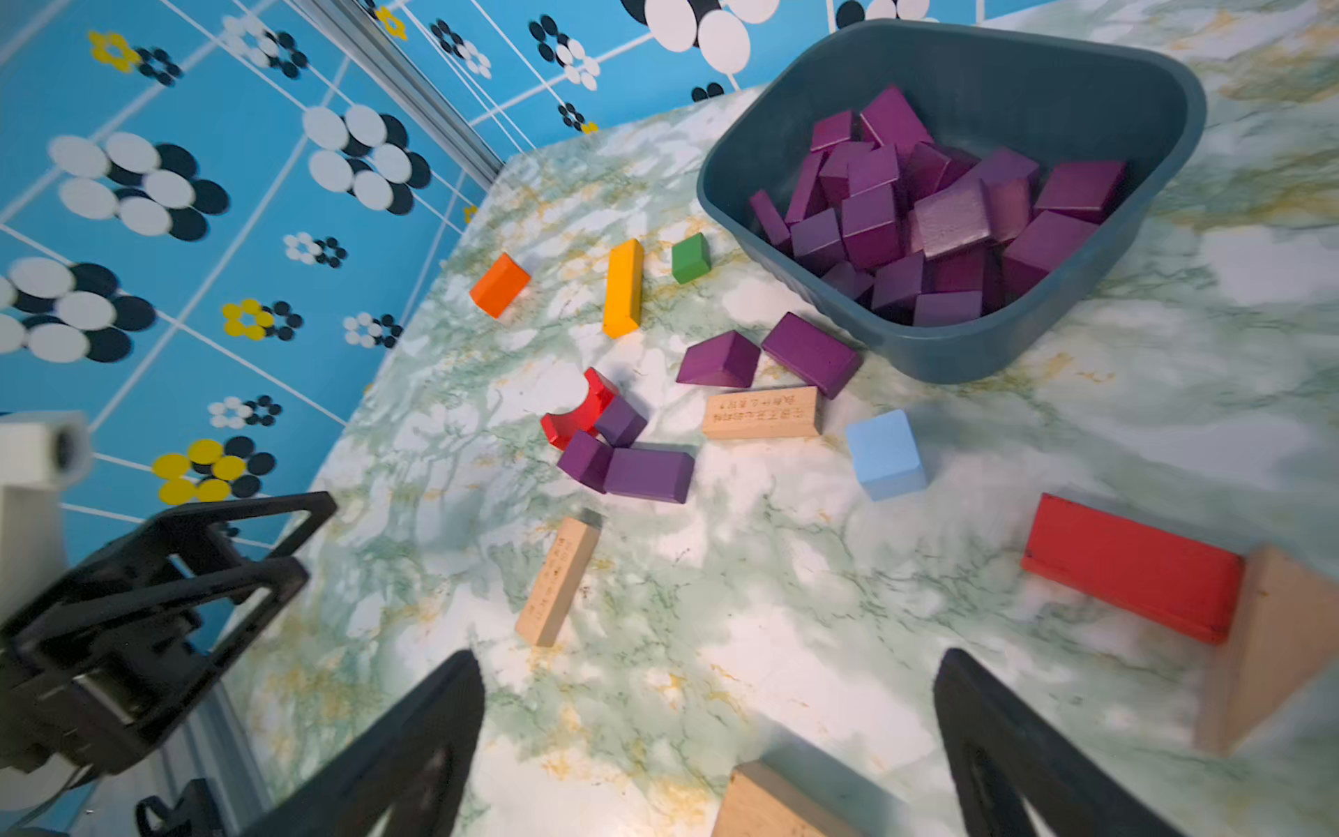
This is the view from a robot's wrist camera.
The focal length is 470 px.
Q: Should a gripper that must stay clear of the tan bar at pixel (569, 553) avoid moving right from the purple cube at pixel (806, 350), as seen by the camera?
A: No
Q: Sweeping the tan bar at pixel (569, 553) away from the purple cube at pixel (806, 350) means moving it which way in the image, left or right?
A: Left
